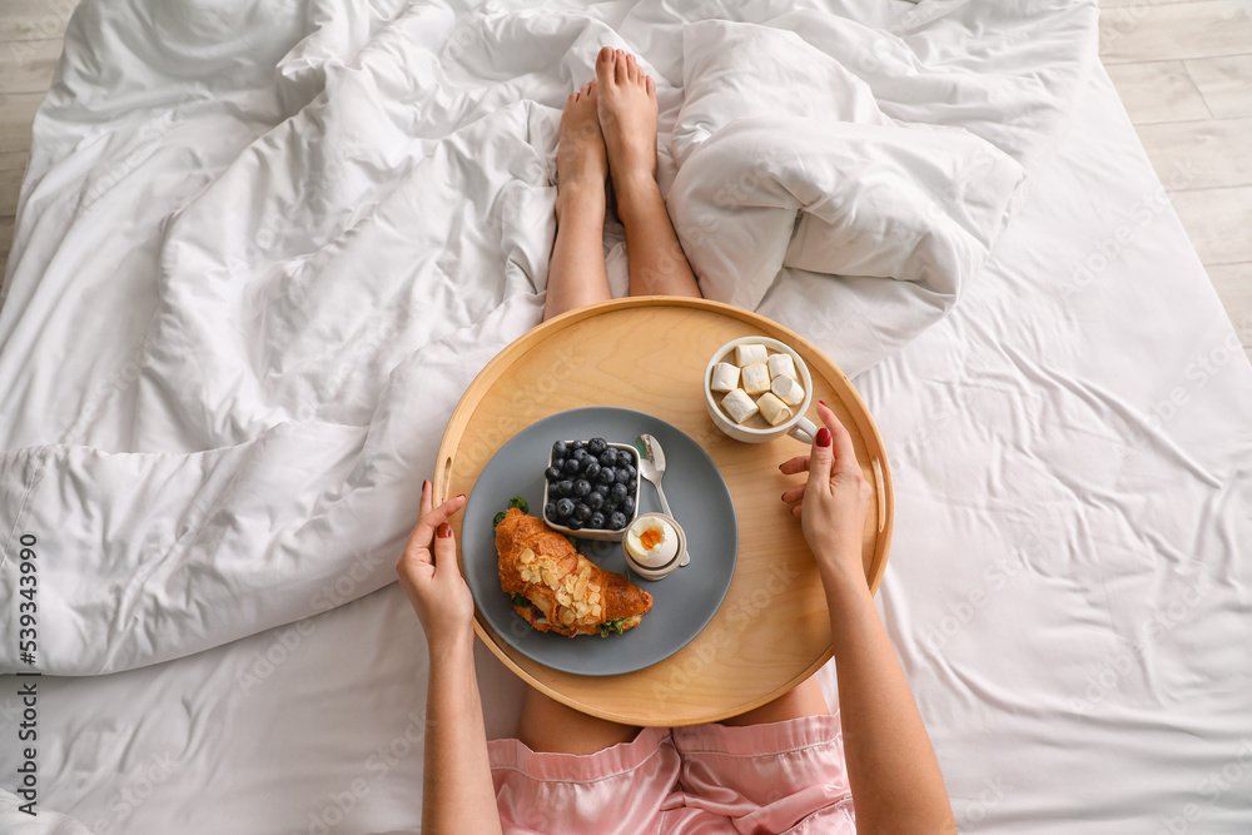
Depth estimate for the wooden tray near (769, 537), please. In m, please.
0.804 meters
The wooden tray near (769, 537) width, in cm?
44.2 centimeters
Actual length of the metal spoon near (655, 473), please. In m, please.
0.134 meters
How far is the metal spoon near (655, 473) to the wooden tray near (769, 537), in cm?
12.7 centimeters
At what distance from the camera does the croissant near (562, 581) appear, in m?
0.715 meters
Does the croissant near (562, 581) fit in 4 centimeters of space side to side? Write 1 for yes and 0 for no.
0
